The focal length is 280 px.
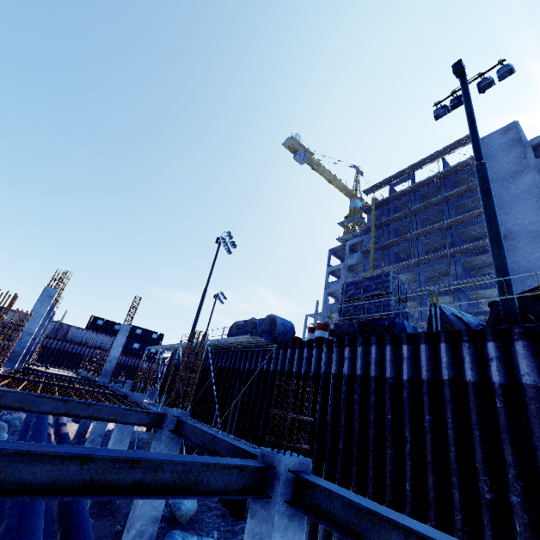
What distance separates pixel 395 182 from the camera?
4387cm

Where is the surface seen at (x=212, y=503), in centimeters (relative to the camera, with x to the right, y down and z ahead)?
(-230, 940, 1110)

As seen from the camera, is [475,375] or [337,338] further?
[337,338]

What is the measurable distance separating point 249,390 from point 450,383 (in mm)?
8520

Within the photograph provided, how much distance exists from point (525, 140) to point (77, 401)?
47.0 metres

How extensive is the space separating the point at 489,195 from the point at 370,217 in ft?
127

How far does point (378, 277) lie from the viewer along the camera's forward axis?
10663 mm

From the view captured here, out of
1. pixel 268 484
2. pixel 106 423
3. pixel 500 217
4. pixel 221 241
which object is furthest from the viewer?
pixel 500 217

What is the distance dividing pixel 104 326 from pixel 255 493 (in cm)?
5247

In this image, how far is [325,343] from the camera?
1019 centimetres

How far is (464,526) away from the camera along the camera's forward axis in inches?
216

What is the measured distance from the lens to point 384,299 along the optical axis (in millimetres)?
9993

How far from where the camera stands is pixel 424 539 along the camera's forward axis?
267 centimetres

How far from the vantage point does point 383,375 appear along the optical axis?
26.6 ft

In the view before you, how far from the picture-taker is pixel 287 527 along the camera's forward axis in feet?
12.5

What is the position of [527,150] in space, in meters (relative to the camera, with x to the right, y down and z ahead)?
(28.25, -13.05, 30.24)

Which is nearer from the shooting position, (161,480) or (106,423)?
(161,480)

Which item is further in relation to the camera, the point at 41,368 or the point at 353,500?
the point at 41,368

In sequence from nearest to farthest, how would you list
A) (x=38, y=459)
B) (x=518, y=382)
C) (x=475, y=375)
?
(x=38, y=459) < (x=518, y=382) < (x=475, y=375)

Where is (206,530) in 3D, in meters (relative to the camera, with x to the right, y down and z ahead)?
(-2.13, 8.79, 9.28)

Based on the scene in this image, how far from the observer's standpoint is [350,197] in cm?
6908

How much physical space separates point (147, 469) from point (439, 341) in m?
7.07

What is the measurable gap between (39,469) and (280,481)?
2.91m
